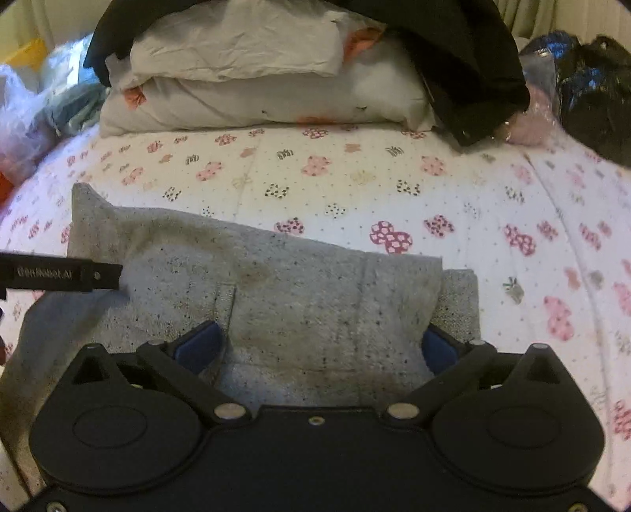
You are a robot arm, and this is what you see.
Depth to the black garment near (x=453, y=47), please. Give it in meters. About 0.232 meters from the camera.
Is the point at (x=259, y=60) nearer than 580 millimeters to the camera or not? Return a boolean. true
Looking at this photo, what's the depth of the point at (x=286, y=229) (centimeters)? It's 21.8 centimeters away.
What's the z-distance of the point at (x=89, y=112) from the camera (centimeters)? I'd estimate 50.6 centimeters.
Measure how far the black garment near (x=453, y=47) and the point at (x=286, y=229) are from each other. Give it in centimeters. I'd say 26.9 centimeters.
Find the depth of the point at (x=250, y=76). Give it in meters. 0.269 meters from the camera.
